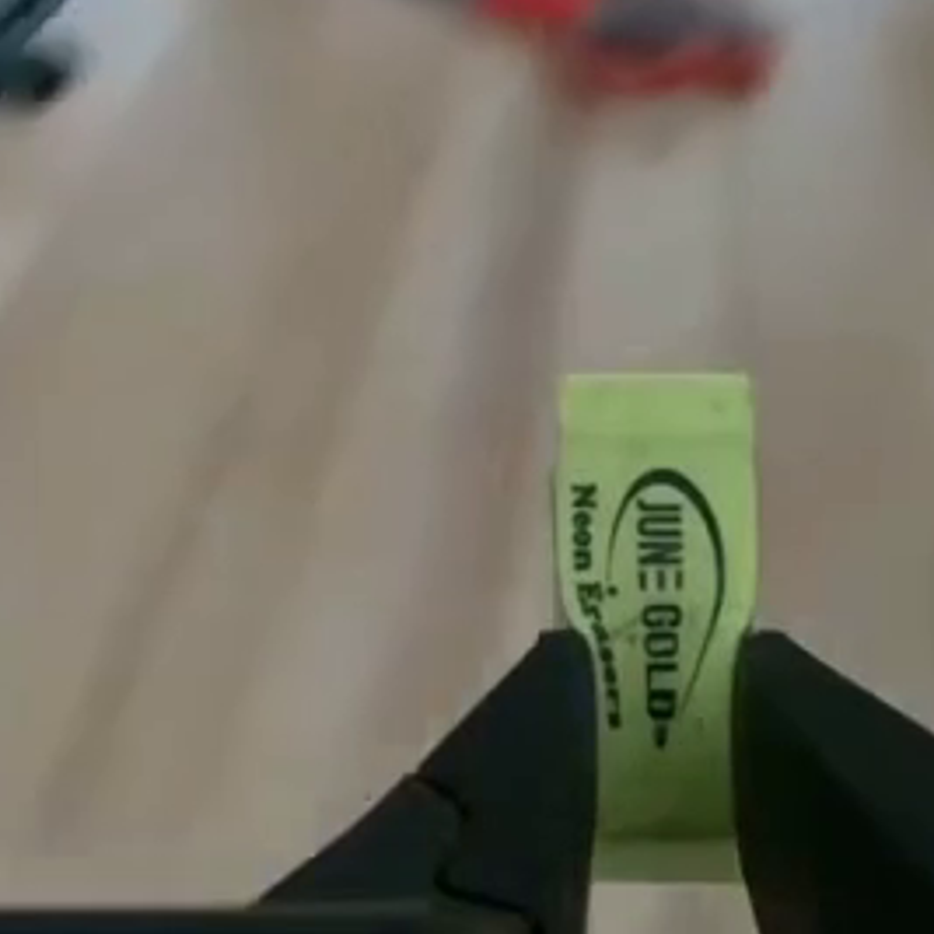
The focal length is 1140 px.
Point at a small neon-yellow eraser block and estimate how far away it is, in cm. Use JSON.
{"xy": [652, 606], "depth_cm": 10.1}
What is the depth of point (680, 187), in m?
0.323
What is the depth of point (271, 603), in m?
0.229
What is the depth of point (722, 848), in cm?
9.7
